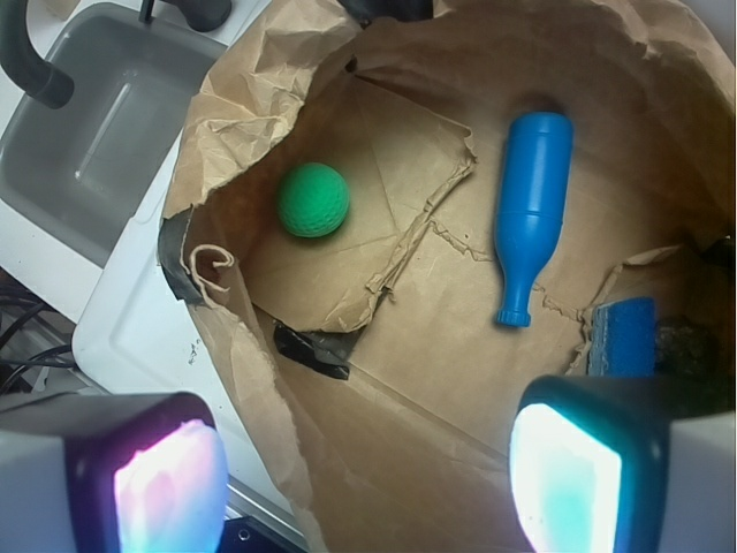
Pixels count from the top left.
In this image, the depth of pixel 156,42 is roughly 0.291 metres.
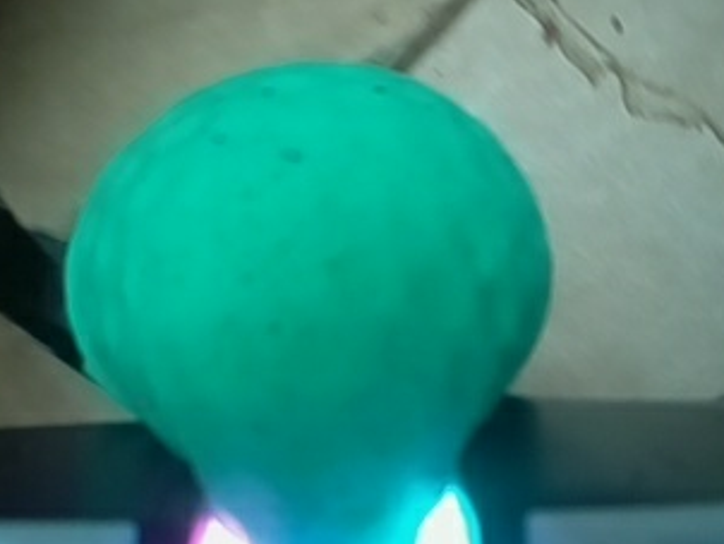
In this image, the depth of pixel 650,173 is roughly 0.129 metres.
